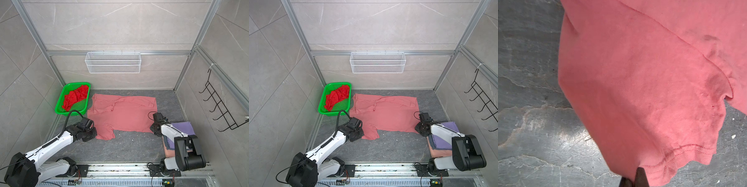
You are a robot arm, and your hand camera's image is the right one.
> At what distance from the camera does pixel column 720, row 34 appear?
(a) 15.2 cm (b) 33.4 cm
(a) 15.2 cm
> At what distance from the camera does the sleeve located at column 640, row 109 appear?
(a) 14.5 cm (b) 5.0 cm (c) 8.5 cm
(a) 14.5 cm
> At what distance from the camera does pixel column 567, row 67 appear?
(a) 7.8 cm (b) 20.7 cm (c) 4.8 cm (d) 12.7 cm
(d) 12.7 cm
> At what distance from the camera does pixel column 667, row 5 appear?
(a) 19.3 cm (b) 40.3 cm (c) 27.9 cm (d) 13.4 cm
(d) 13.4 cm
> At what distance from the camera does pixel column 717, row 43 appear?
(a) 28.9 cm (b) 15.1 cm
(b) 15.1 cm
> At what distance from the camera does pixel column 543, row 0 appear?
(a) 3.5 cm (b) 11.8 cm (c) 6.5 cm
(b) 11.8 cm
